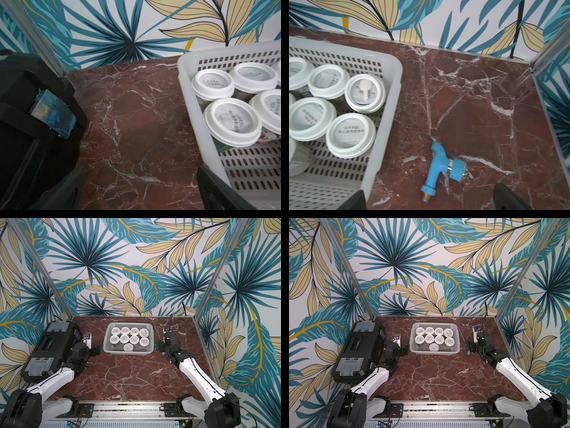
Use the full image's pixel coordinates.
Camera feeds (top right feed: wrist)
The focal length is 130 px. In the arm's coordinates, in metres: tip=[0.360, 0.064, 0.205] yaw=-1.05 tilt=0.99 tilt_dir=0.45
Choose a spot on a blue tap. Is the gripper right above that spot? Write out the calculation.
Blue tap: pixel (441, 168)
Spot straight below the gripper: (420, 194)
Offset right in the picture ~ 0.039 m
Offset up in the picture ~ 0.043 m
Picture right, in the arm's axes = (cos(yaw), sin(yaw)) = (cos(-1.05), sin(-1.05)) = (0.498, -0.867)
Picture up, in the arm's axes = (-sin(yaw), cos(yaw)) = (0.867, 0.498)
Move = offset right * picture right + offset up * picture up = 0.039 * (0.498, -0.867) + 0.043 * (0.867, 0.498) = (0.057, -0.012) m
Goal = tip + move = (0.360, 0.064) + (0.057, -0.012) = (0.417, 0.052) m
Distance to move = sqrt(0.057**2 + (-0.012)**2) = 0.058 m
Lined up (within 0.02 m)? 0.058 >= 0.02, so no
